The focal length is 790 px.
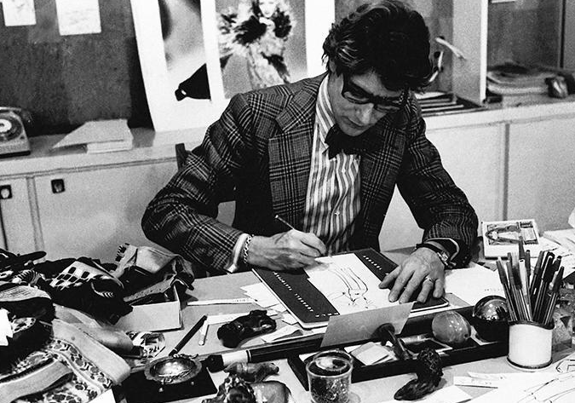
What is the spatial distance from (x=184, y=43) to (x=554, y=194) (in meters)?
1.84

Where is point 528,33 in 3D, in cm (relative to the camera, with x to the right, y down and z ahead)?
(123, -86, 403)

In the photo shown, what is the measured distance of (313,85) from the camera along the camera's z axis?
2.31 metres

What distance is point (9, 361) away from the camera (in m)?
1.29

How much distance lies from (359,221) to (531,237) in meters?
0.50

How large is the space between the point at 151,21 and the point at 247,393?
7.78 ft

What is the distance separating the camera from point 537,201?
367cm

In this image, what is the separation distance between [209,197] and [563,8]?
2.58 metres

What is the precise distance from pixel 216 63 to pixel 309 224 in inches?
54.7

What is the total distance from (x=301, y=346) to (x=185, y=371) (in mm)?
251

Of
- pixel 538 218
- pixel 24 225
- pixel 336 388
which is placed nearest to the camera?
pixel 336 388

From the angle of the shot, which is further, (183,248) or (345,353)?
(183,248)

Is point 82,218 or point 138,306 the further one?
point 82,218

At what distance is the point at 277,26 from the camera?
11.5 ft

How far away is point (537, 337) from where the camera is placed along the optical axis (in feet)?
4.95

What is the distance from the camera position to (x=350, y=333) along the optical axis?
1.62m

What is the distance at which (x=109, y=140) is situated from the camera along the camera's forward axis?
313 centimetres

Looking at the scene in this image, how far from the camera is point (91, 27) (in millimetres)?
3451

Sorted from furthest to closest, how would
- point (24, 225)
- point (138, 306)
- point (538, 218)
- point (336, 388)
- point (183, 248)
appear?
point (538, 218), point (24, 225), point (183, 248), point (138, 306), point (336, 388)

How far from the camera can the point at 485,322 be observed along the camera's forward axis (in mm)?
1615

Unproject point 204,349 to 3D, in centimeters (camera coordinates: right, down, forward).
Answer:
(-17, 31, 163)

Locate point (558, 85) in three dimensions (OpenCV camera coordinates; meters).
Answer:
(1.24, -0.53, 3.61)

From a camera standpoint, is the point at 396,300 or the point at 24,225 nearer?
the point at 396,300
